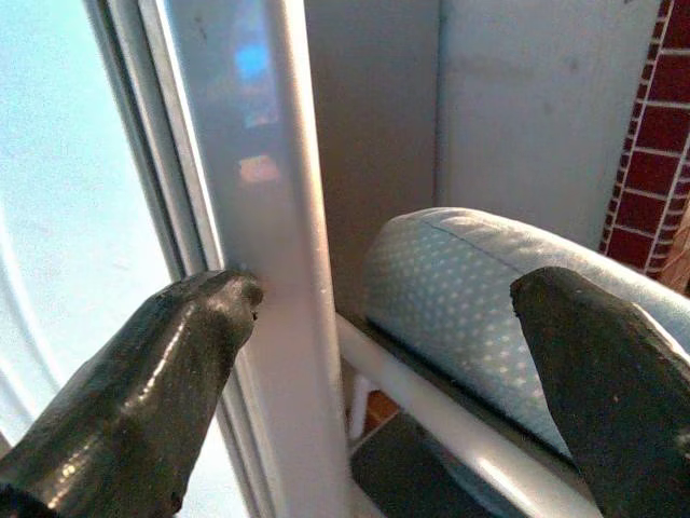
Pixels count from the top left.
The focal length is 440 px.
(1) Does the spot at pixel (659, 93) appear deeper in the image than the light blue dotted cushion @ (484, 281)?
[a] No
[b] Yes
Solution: [b] Yes
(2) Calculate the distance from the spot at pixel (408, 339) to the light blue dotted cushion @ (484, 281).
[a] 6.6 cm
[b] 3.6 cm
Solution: [a] 6.6 cm
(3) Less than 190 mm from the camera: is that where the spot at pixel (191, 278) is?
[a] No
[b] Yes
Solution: [b] Yes
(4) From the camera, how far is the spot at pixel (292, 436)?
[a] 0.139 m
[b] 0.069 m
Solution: [a] 0.139 m
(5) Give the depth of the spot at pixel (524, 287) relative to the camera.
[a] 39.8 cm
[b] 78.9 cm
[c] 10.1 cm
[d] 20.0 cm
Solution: [c] 10.1 cm
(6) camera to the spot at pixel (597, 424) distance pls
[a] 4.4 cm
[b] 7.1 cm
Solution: [b] 7.1 cm
